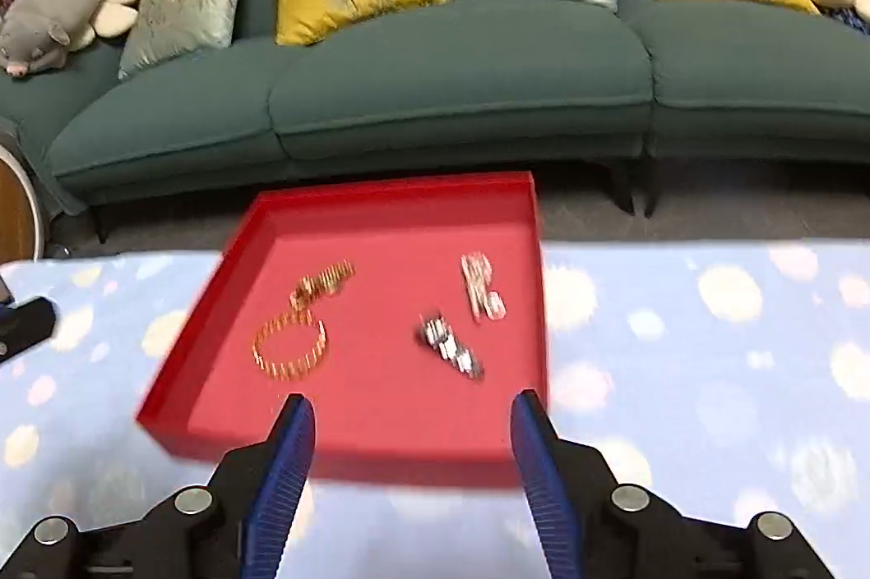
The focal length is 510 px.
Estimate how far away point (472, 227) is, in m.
0.421
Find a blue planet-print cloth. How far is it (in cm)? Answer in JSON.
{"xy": [822, 388], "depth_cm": 23.8}
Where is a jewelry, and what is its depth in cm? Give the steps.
Location: (434, 332)
Endpoints: (424, 319), (474, 380)
Apparent size = √((474 − 424)² + (380 − 319)²) = 79 px
Actual size ≈ 5.2 cm
Distance from the camera = focal length × actual size / apparent size = 510 × 5.2 / 79 = 33.6 cm
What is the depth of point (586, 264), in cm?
36.6
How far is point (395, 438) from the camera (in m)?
0.288
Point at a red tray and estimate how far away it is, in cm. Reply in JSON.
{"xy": [398, 413], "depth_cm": 30.1}
